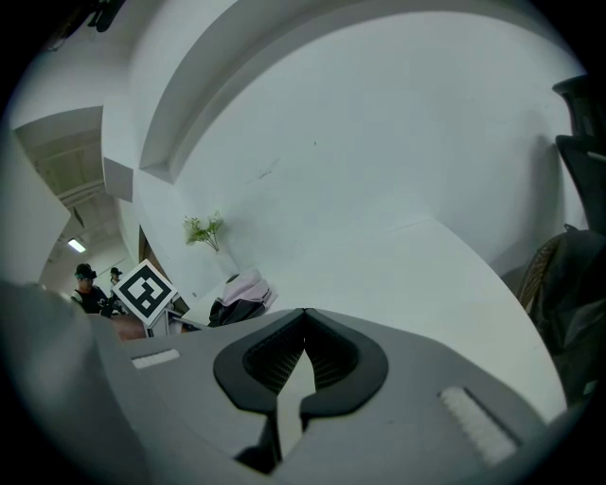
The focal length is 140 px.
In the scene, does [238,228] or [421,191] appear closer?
[421,191]

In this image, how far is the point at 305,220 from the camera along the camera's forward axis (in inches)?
16.35

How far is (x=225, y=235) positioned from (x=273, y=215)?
28.1 centimetres

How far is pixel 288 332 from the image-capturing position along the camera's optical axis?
2.99 inches

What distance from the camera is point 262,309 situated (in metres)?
0.260

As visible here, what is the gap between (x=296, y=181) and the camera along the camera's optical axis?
1.239ft

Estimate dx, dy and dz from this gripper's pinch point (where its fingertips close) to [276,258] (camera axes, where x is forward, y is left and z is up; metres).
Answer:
(0.407, 0.099, -0.018)

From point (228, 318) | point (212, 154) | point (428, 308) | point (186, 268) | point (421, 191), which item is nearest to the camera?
point (428, 308)

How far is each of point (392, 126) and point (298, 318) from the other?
396 millimetres

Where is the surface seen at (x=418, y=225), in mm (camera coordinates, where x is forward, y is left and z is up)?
(296, -280, 32)

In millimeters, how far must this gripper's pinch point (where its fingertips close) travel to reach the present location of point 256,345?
55

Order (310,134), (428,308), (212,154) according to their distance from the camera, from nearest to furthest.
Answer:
(428,308)
(310,134)
(212,154)

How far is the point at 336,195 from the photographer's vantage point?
35.5cm

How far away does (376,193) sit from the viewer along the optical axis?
0.318 m

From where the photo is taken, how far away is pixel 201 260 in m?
0.668

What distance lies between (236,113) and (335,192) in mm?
411

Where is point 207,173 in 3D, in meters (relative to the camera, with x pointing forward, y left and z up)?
(0.479, 0.390, 0.261)

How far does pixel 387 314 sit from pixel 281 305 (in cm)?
19.3

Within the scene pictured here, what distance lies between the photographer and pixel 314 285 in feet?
0.948

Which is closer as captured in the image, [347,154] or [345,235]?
[347,154]

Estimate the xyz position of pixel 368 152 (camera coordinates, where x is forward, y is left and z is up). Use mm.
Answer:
(286, -148, 202)

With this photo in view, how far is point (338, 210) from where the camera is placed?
36.9 cm

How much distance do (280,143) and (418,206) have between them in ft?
1.297

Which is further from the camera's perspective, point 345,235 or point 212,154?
point 212,154

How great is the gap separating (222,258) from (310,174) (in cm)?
49.5

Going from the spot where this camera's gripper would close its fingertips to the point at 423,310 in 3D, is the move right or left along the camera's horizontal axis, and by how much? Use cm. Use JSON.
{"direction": "right", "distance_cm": 15.2}

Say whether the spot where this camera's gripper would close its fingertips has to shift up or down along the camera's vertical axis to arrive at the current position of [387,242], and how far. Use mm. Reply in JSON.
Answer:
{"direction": "up", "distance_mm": 45}
